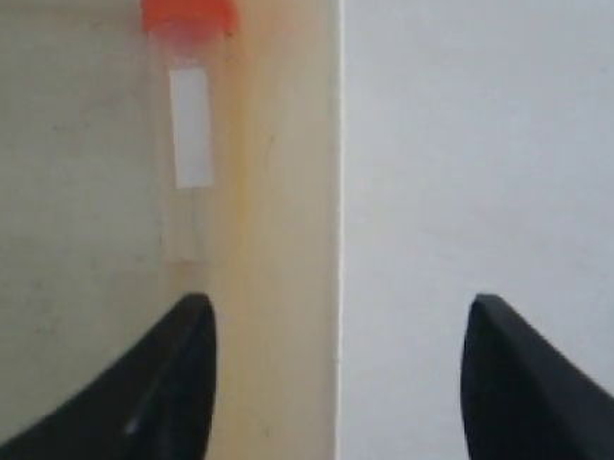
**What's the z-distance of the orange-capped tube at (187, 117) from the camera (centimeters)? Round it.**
29 cm

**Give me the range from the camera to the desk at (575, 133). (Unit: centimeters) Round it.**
32 cm

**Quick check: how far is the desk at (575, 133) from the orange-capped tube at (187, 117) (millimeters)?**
179 mm

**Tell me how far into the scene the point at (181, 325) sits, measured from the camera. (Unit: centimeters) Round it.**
10 cm

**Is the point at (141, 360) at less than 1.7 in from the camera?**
no

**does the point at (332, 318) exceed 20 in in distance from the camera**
no

